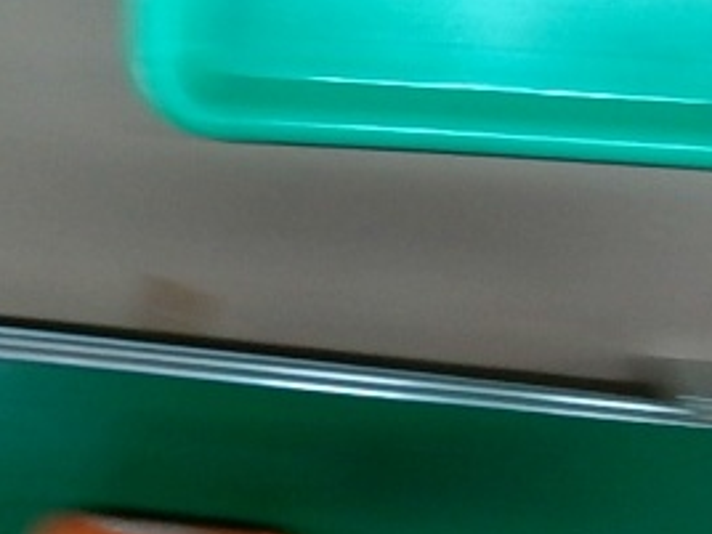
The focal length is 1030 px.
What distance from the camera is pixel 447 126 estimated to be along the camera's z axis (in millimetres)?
366

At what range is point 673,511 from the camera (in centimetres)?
33.4

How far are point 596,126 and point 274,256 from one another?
0.131m

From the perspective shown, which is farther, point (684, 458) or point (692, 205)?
point (692, 205)

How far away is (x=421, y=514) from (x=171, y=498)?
0.087 metres

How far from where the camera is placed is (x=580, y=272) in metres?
0.389

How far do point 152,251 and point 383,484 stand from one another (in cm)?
13.5

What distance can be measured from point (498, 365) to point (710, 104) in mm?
125

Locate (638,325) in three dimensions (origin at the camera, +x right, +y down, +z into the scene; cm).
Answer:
(10.9, 2.3, 39.0)

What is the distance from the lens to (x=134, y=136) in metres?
0.400

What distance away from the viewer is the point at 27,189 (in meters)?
0.410

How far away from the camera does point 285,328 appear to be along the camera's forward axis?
40.9 centimetres

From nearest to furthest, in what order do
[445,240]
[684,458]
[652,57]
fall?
[684,458]
[652,57]
[445,240]

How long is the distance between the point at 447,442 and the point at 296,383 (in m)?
0.054

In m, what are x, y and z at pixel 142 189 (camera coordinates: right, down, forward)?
(-0.081, -0.029, 0.404)

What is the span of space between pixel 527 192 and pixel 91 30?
172 mm

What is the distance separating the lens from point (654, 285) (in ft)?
1.267

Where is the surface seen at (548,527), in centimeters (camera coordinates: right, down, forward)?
(6.6, 8.9, 34.1)

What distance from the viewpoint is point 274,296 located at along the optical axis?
1.334ft

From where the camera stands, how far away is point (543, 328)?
395mm

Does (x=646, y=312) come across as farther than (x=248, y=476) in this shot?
Yes

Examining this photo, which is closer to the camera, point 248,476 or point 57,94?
point 248,476

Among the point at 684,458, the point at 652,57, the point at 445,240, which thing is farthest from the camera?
the point at 445,240
